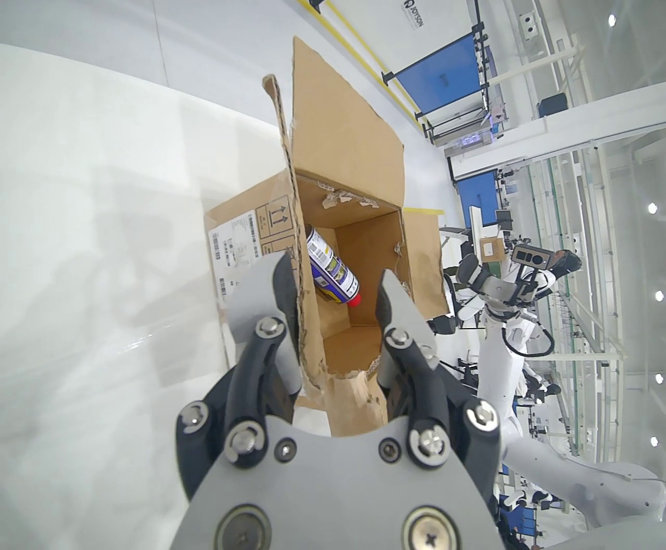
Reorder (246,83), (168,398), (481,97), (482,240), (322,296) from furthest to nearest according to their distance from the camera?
(481,97), (482,240), (246,83), (322,296), (168,398)

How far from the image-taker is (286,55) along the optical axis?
5.027 ft

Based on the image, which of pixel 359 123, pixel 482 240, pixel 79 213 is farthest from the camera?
pixel 482 240

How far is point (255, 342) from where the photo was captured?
79 millimetres

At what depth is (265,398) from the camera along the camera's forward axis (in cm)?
7.0

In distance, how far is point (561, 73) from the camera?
484.6 centimetres

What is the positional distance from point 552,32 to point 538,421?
8.619 metres

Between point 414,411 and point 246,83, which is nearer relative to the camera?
point 414,411

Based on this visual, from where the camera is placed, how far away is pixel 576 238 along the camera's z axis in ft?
19.595

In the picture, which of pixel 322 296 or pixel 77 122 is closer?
pixel 77 122

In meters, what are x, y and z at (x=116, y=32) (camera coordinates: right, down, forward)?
(-0.776, -0.849, 0.759)

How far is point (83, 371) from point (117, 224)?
14.2 centimetres

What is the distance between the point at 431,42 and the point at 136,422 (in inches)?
141.46

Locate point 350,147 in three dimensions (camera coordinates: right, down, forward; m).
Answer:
(0.014, -0.155, 0.298)

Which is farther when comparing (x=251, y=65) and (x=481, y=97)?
(x=481, y=97)

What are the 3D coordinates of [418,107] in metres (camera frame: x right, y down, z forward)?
(1.246, -2.645, 3.821)

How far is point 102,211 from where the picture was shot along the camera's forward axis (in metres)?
0.232

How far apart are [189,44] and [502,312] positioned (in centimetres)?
152.7

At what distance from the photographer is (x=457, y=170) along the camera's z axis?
19.491 ft

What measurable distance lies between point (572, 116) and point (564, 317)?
5150 millimetres

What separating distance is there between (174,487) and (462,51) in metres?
3.950

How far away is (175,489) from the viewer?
0.251 m

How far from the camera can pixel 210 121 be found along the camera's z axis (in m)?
0.338
